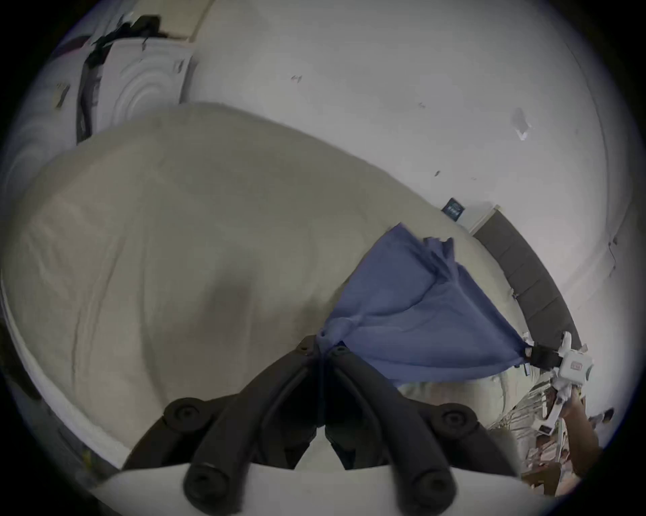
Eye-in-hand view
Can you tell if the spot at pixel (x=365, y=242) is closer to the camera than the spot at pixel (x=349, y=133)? Yes.
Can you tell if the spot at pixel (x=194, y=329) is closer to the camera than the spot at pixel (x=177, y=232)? Yes.
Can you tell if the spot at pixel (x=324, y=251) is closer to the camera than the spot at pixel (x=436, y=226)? Yes.
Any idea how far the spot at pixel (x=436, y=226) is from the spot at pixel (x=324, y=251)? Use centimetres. 64.3 centimetres.
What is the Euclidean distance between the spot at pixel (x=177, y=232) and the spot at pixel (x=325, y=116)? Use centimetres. 98.4 centimetres.
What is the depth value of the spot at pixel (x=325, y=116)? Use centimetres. 82.7 centimetres.
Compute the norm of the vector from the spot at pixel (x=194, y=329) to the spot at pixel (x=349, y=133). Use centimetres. 108.7 centimetres.
